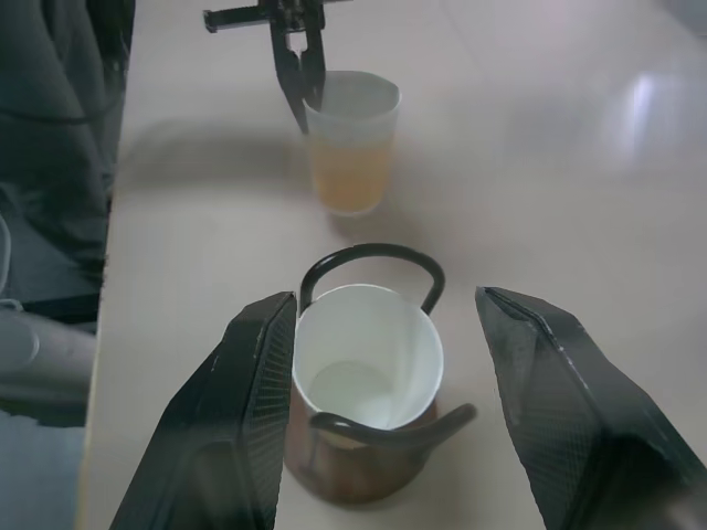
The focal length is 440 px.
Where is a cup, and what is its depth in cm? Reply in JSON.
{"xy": [351, 127], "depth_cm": 29.5}
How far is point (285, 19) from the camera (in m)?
0.27
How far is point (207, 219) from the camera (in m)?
0.35
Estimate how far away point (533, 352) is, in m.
0.07
